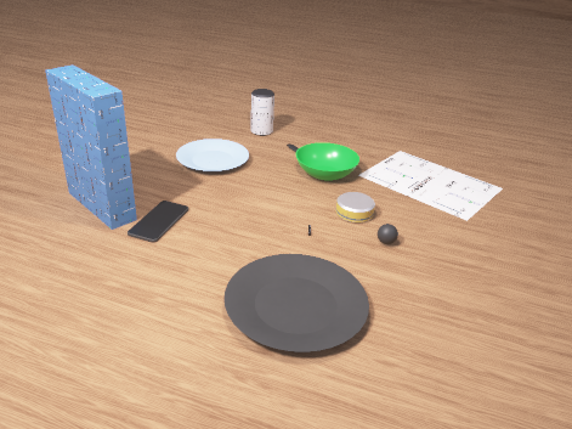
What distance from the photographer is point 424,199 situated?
4.165 feet

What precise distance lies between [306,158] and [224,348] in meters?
0.67

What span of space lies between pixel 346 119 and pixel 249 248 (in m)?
0.76

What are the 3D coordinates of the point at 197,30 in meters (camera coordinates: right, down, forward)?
(-0.425, -0.880, 2.520)

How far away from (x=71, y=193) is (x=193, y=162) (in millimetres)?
314

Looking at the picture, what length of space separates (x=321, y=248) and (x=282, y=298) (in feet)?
0.59

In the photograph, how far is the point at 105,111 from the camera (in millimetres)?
968

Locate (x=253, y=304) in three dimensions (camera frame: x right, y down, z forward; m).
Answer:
(-0.057, 0.157, 0.920)

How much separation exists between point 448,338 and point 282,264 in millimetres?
324

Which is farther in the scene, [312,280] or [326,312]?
[312,280]

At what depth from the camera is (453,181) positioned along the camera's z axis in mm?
1356

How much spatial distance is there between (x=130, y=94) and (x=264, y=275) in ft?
3.46

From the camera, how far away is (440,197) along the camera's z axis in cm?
128.4

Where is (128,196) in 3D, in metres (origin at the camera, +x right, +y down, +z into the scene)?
(-0.327, -0.038, 1.086)

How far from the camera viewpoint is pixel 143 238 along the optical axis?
106.6 cm

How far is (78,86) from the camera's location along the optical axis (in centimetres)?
98.1

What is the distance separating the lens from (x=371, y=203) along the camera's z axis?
1.17m

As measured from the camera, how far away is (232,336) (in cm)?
86.1

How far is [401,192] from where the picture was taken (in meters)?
1.29
